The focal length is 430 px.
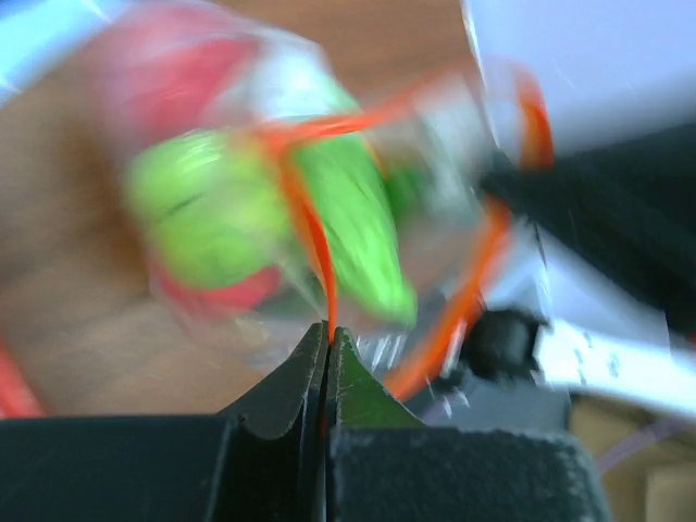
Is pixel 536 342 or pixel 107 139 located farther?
pixel 536 342

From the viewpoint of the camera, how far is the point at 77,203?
0.986 feet

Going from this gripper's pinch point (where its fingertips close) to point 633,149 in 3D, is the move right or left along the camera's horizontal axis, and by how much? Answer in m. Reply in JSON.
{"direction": "right", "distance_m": 0.090}

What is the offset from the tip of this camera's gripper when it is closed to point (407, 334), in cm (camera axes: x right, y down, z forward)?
(7.1, 6.0, 36.6)

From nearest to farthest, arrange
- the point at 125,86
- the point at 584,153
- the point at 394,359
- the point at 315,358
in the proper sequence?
the point at 315,358, the point at 584,153, the point at 125,86, the point at 394,359

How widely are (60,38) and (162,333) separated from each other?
0.22 m

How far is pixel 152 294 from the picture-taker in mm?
337

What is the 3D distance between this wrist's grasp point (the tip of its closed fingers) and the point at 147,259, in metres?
0.24

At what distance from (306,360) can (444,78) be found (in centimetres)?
54.3

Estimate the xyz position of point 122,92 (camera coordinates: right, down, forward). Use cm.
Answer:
(-17.5, -12.9, 31.5)

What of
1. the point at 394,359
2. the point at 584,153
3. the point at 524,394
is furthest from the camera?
the point at 524,394

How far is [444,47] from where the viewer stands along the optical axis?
55.8cm

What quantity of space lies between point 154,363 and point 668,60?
0.65 meters

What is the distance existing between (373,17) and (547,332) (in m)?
0.39

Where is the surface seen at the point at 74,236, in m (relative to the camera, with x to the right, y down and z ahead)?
(-0.201, -0.020, 0.300)

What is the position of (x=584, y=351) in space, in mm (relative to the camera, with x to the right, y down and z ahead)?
(219, 83, 402)

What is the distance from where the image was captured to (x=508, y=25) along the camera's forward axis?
60.1cm

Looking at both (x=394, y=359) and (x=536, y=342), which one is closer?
(x=536, y=342)

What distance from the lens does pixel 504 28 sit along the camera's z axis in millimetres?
607

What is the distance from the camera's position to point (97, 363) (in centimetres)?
31.4

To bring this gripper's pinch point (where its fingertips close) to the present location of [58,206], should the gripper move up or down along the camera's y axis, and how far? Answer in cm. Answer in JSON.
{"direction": "up", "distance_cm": 6.5}

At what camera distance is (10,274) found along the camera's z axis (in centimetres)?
27.8

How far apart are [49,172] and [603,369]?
48.1cm

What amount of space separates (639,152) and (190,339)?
0.34 metres

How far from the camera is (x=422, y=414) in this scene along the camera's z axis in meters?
0.55

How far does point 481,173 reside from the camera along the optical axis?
0.15 m
